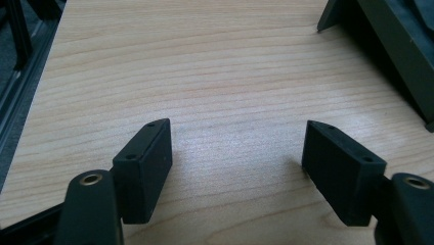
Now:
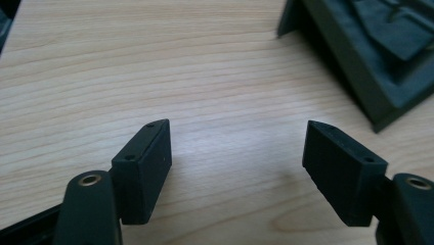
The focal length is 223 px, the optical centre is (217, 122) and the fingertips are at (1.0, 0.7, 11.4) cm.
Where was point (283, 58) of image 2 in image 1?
[324, 53]
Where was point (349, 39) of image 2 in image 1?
[406, 30]
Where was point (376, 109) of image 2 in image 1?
[429, 106]
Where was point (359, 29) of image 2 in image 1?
[415, 20]
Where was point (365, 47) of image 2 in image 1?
[422, 39]
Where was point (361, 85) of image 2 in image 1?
[415, 80]
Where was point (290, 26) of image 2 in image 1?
[332, 20]
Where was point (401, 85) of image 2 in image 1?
out of view
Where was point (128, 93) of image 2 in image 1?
[169, 84]
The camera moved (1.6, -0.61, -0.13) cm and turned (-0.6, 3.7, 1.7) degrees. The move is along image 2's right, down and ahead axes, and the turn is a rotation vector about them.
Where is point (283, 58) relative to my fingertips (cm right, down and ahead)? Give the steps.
In image 1: (324, 53)
Lens distortion: small
Without the rotation = (324, 53) rotated by (0.6, -3.7, -1.7) degrees = (305, 50)
Shift in x = 305 - 283 = 22 px
Pixels from centre = 305 - 217 = 88 px
Depth = (focal length * move right - pixels from centre * move ahead) / shift = (223 * 1.6 - 88 * (-0.13)) / 22 = (356.8 - (-11.44)) / 22 = 368.24 / 22 = 16.7 cm
Right of the camera = (x - centre x) * depth / focal length = (283 - 217) * 16.7 / 223 = 4.9 cm
Down from the camera = (y - centre y) * depth / focal length = (58 - 122) * 16.7 / 223 = -4.8 cm
From the fingertips = (right, down, depth) - fingertips = (4.9, -4.8, 16.7) - (1.0, 0.7, 11.4) = (3.9, -5.5, 5.3) cm
Between the fingers? no
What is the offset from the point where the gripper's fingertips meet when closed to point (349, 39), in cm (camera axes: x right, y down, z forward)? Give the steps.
In image 1: (406, 30)
Lens distortion: small
Without the rotation = (406, 30) rotated by (0.6, -3.7, -1.7) degrees = (381, 27)
Shift in x = 381 - 349 = 32 px
Pixels from centre = 381 - 217 = 164 px
Depth = (focal length * move right - pixels from centre * move ahead) / shift = (223 * 1.6 - 164 * (-0.13)) / 32 = (356.8 - (-21.32)) / 32 = 378.12 / 32 = 11.8 cm
Right of the camera: about 7.1 cm
Down from the camera: about -4.5 cm
From the fingertips = (right, down, depth) - fingertips = (7.1, -4.5, 11.8) - (1.0, 0.7, 11.4) = (6.1, -5.2, 0.4) cm
Between the fingers? no
